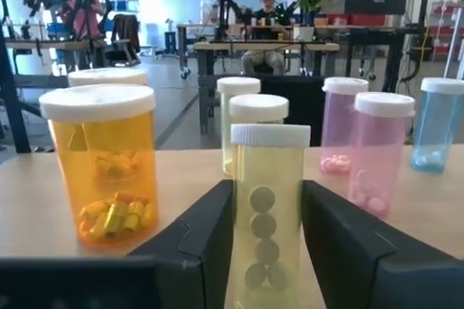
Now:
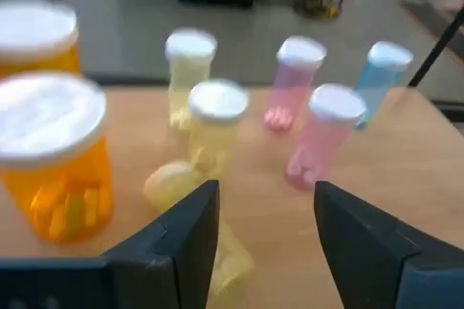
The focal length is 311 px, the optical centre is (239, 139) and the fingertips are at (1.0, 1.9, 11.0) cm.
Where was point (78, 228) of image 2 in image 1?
[117, 231]
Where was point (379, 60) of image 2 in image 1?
[434, 86]
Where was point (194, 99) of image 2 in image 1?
[233, 102]
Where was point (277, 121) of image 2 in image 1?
[335, 162]
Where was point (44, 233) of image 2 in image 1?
[86, 235]
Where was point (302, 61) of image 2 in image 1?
[345, 85]
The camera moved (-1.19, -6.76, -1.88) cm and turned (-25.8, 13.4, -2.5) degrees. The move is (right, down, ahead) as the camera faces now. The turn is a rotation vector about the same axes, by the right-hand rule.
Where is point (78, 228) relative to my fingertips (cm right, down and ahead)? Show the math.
Same point in image 1: (117, 231)
Lens distortion: small
With the camera's turn undone = (117, 231) rotated by (25.8, -13.4, 2.5) degrees = (26, 82)
Parallax in y = 82 - 228 = -146 px
Pixels from centre = 82 - 139 = -57 px
Depth = (focal length · move down - pixels from centre · move ahead) / parallax = (311 · (-6.76) - (-57) · (-1.88)) / (-146) = (-2102.36 - 107.16) / (-146) = -2209.52 / (-146) = 15.1 cm
Right of the camera = (x - centre x) · depth / focal length = (78 - 239) · 15.1 / 311 = -7.8 cm
Down from the camera = (y - centre y) · depth / focal length = (228 - 139) · 15.1 / 311 = 4.3 cm
Offset = (right, down, depth) - fingertips = (-7.8, 4.3, 15.1) - (1.0, 1.9, 11.0) = (-8.8, 2.4, 4.1) cm
Between the fingers? no
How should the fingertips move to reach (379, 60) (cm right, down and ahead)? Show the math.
Same point in image 1: (434, 86)
Lens distortion: small
With the camera's turn undone = (434, 86) rotated by (25.8, -13.4, 2.5) degrees = (374, -56)
Parallax in y = -56 - 60 = -116 px
Pixels from centre = -56 - 139 = -195 px
Depth = (focal length · move down - pixels from centre · move ahead) / parallax = (311 · (-6.76) - (-195) · (-1.88)) / (-116) = (-2102.36 - 366.6) / (-116) = -2468.96 / (-116) = 21.3 cm
Right of the camera = (x - centre x) · depth / focal length = (379 - 239) · 21.3 / 311 = 9.6 cm
Down from the camera = (y - centre y) · depth / focal length = (60 - 139) · 21.3 / 311 = -5.4 cm
Offset = (right, down, depth) - fingertips = (9.6, -5.4, 21.3) - (1.0, 1.9, 11.0) = (8.6, -7.3, 10.3) cm
Between the fingers? no
